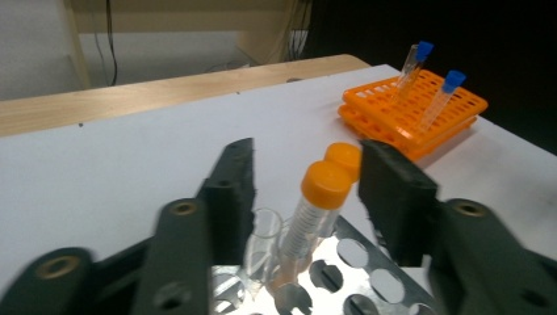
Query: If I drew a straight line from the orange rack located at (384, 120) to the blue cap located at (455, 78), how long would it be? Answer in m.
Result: 0.089 m
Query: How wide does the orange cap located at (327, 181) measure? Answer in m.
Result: 0.020 m
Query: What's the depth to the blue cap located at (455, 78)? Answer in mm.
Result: 282 mm
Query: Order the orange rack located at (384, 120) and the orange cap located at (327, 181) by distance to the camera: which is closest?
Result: The orange cap
